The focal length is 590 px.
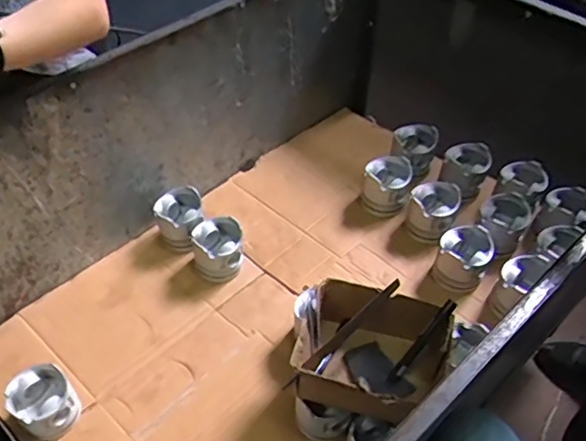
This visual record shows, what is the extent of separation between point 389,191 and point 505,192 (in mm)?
216

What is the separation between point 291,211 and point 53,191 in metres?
0.464

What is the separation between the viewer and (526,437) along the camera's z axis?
3.911 feet

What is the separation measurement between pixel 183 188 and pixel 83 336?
32.9 centimetres

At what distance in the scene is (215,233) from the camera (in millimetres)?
1087

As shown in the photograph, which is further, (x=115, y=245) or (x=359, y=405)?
(x=115, y=245)

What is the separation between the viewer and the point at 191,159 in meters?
1.177

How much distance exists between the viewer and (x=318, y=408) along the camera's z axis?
2.710 feet

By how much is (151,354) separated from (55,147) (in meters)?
0.368

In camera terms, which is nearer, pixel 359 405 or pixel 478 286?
pixel 359 405

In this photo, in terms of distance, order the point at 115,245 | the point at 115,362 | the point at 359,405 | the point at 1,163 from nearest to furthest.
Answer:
the point at 359,405 → the point at 1,163 → the point at 115,362 → the point at 115,245

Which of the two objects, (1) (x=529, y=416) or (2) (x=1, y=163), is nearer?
(2) (x=1, y=163)

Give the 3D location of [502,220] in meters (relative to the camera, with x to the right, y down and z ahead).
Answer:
(0.386, 0.005, 1.107)

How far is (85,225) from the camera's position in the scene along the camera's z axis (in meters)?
1.059

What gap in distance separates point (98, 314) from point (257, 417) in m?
0.353

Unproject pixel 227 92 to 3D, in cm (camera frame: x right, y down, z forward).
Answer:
(-12.4, -23.6, 115.8)

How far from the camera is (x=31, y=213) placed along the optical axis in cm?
95.5

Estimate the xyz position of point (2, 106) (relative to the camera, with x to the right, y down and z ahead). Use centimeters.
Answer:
(-40.7, -15.6, 84.7)

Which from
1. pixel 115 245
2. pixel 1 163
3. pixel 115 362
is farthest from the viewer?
pixel 115 245

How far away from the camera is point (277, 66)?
3.981 feet

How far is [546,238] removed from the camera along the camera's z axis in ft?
3.488

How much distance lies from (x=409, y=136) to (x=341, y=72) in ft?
0.703

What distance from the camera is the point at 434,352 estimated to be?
87.0 cm
